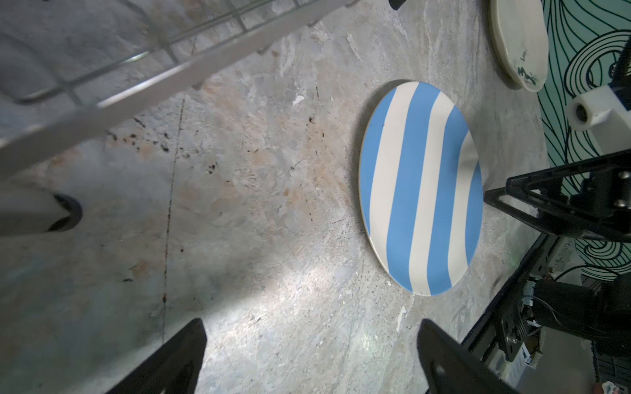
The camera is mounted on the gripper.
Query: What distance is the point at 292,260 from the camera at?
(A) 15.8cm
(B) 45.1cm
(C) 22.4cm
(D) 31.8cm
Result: (A)
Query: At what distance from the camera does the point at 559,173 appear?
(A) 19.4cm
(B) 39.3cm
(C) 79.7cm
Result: (A)
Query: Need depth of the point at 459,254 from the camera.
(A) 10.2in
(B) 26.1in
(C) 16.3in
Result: (A)
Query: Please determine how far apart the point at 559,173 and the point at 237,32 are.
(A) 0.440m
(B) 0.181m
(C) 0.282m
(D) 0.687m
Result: (C)
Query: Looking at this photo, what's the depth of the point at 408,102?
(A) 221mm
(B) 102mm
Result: (A)
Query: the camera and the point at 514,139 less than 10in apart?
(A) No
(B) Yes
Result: (A)
